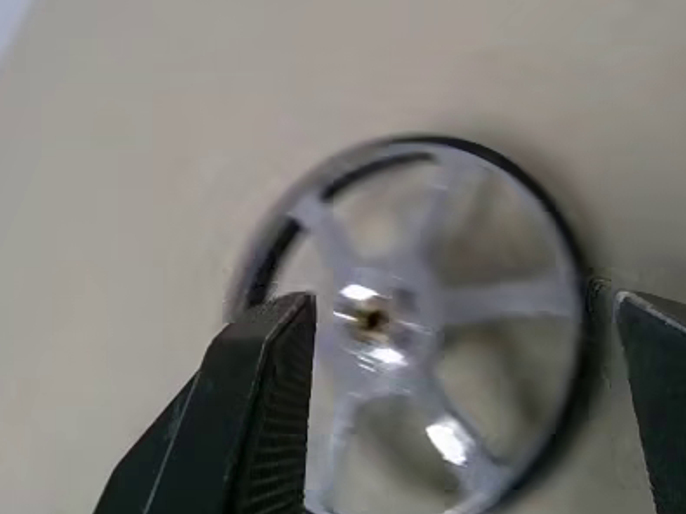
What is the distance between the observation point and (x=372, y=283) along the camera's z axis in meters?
0.131

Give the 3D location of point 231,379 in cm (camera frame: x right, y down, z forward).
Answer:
(-1.1, 1.3, 7.3)

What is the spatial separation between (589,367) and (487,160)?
0.154ft

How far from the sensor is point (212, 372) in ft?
0.246

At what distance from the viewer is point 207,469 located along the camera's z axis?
6.3 centimetres

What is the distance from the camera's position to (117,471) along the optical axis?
0.069m

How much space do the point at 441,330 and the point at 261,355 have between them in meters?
0.059

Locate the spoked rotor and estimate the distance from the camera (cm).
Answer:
(421,375), 12.5 cm

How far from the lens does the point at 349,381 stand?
132mm

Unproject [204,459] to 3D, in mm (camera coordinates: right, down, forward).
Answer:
(-13, 19, 64)

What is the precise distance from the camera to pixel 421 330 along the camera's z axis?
12.6 cm

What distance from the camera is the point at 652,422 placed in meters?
0.086

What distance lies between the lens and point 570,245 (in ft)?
0.409
